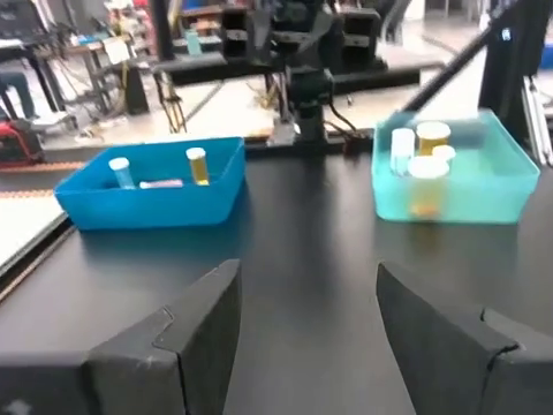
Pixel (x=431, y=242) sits 17.3 in from the camera.
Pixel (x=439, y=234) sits 17.7 in from the camera.
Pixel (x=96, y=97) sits 158.0 in from the camera.
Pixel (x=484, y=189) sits 16.9 in from the camera.
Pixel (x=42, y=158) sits 133.2 in from the camera.
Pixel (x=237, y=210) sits 21.8 in from the camera.
